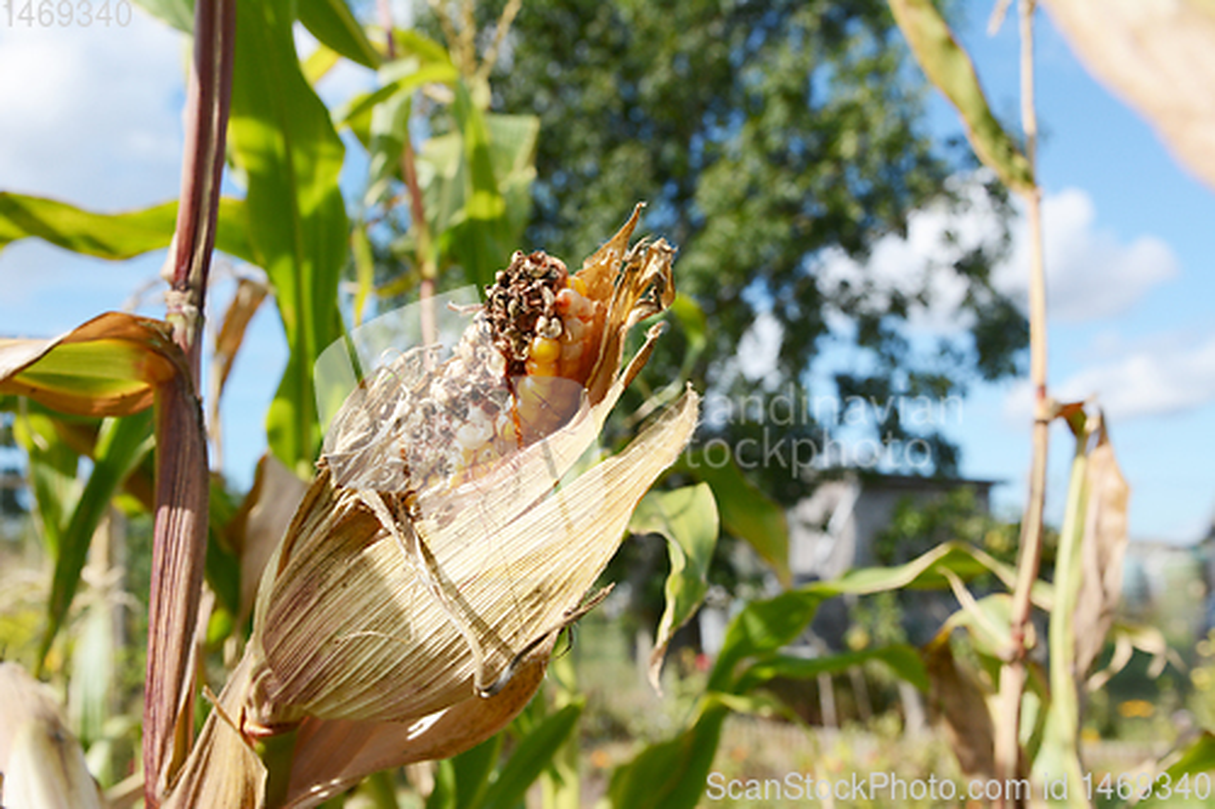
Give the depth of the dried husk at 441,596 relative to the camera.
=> approx. 11.1 inches
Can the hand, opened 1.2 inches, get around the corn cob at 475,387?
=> no
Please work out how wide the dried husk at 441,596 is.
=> approx. 3.7 inches
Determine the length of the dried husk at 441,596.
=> approx. 8.5 inches
